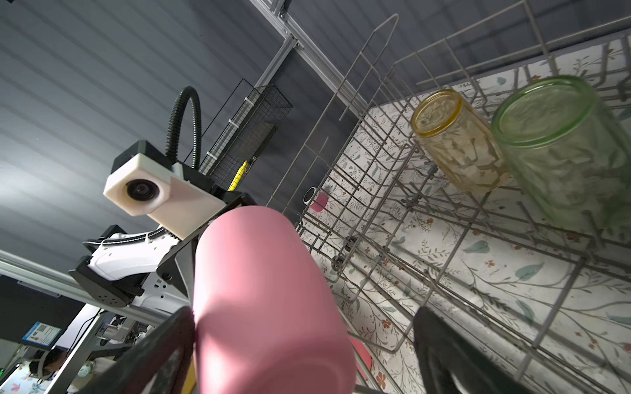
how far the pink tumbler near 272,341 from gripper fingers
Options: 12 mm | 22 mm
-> 22 mm
